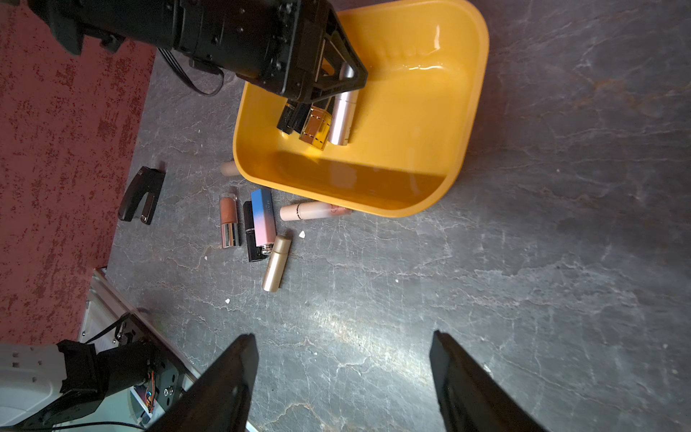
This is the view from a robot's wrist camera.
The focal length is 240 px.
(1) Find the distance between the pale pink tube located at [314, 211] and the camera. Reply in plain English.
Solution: Around 0.279 meters.
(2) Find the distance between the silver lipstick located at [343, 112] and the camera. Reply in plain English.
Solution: Around 0.264 meters.
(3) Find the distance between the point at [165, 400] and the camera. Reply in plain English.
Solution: Around 0.382 meters.
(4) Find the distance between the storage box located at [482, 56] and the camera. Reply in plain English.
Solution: Around 0.166 meters.
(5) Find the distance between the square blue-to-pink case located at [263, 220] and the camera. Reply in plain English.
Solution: Around 0.312 meters.
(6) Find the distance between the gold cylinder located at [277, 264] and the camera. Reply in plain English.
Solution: Around 0.297 meters.
